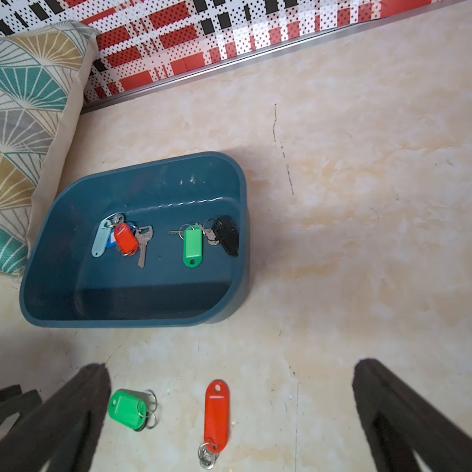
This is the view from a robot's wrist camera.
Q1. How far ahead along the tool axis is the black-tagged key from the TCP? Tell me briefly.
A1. Approximately 21.1 centimeters.

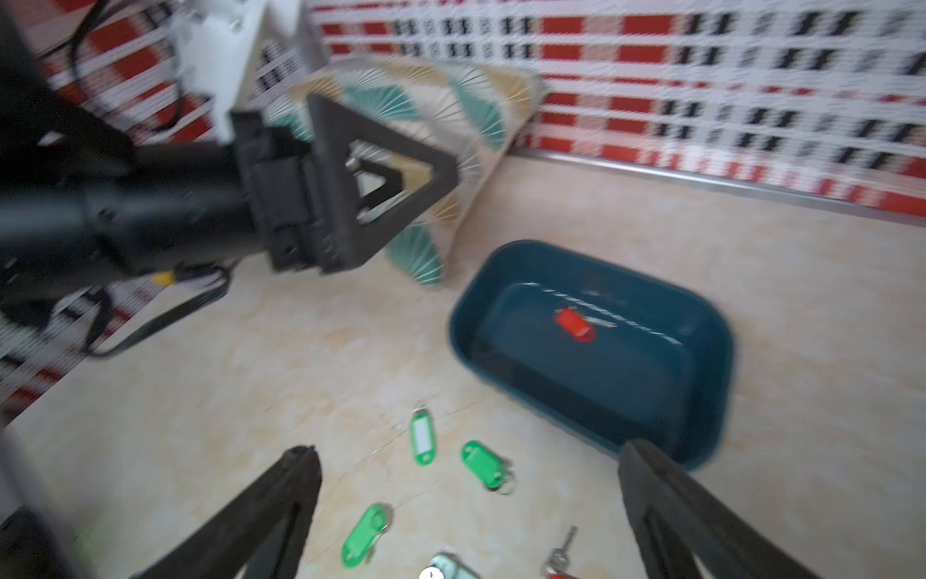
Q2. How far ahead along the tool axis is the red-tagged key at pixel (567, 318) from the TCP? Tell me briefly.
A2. Approximately 26.9 centimeters.

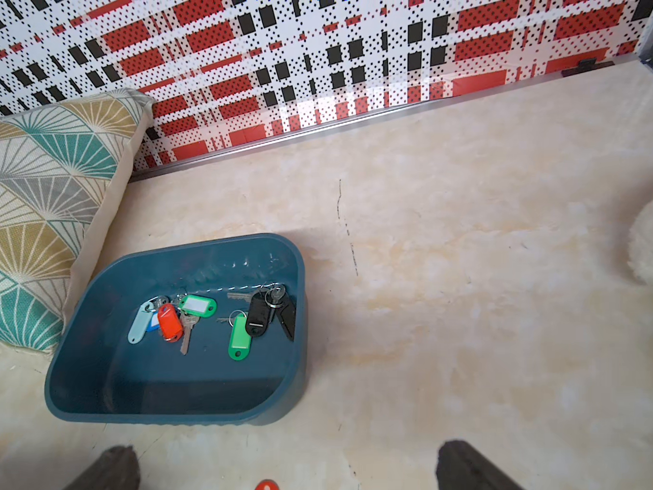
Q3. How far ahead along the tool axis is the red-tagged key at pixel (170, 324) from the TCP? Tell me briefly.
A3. Approximately 24.7 centimeters.

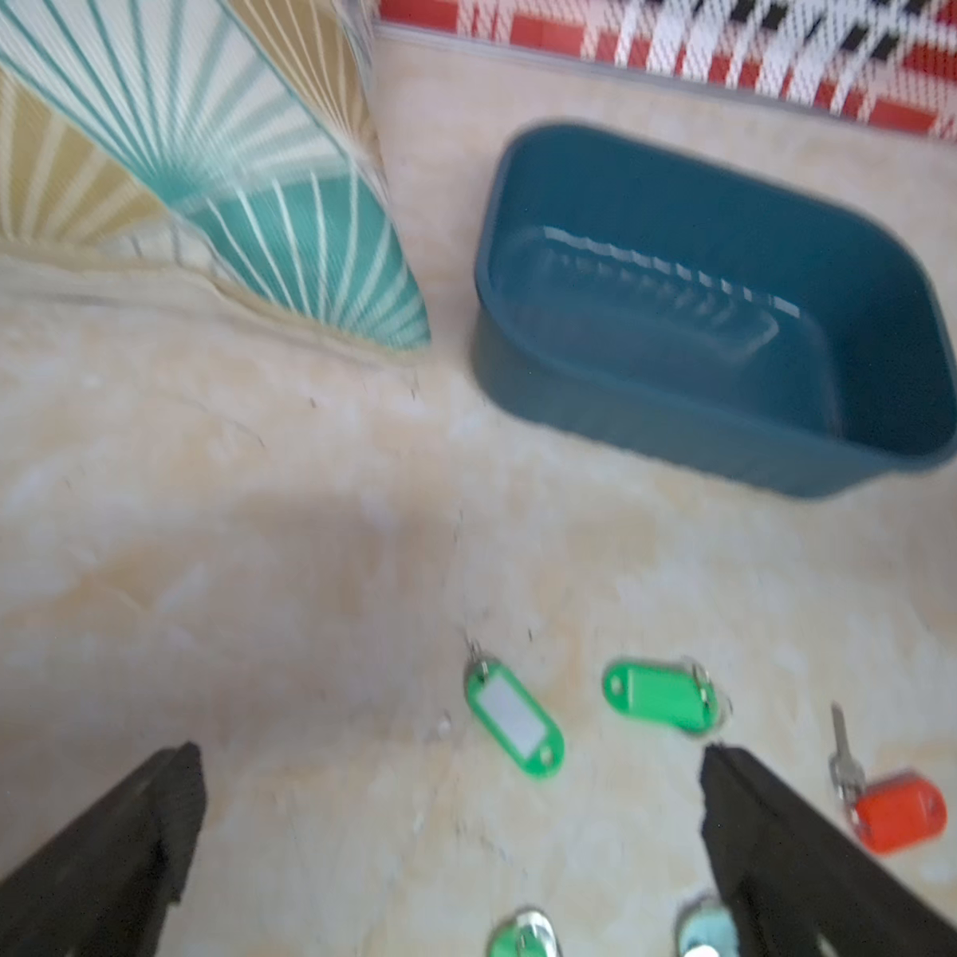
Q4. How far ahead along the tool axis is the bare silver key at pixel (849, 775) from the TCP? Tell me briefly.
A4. Approximately 9.6 centimeters.

